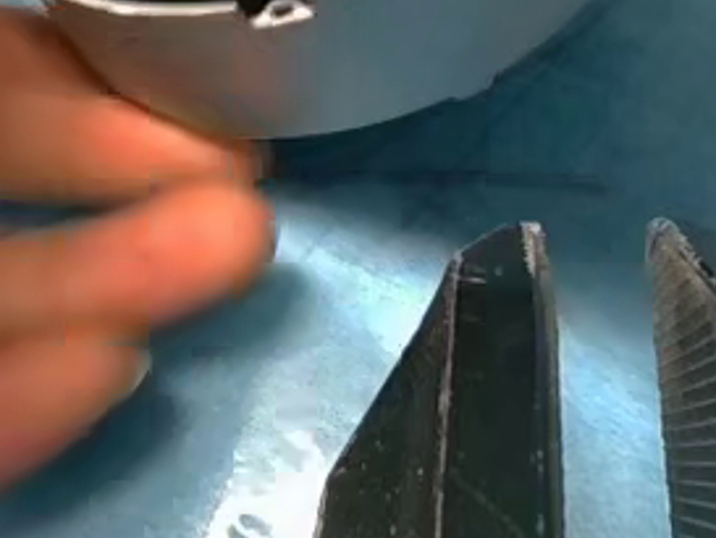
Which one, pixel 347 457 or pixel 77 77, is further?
pixel 77 77

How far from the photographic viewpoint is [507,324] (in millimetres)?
77

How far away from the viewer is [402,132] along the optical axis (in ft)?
0.500

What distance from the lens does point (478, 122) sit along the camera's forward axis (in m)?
0.151

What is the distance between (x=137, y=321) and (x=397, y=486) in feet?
0.220

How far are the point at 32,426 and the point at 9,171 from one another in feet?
0.118

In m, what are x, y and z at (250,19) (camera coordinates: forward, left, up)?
(0.119, 0.012, 0.029)

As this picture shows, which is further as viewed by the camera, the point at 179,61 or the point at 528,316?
the point at 179,61

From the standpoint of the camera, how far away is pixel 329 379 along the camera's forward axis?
13.6 cm

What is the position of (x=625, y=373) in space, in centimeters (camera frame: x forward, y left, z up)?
(13.0, -3.4, -1.3)

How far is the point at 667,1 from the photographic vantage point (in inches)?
6.09

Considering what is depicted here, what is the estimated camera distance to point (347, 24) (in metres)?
0.120

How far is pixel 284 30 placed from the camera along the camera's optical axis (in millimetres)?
119

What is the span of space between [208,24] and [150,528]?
0.061m

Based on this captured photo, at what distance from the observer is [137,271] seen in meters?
0.125

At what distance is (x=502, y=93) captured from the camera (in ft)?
0.501

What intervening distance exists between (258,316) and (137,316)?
0.020 meters

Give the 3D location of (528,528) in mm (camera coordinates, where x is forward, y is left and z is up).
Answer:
(62, -10, -15)

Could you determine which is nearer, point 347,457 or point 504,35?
point 347,457

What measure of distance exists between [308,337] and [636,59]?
6.4 cm

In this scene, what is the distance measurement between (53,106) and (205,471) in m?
0.051
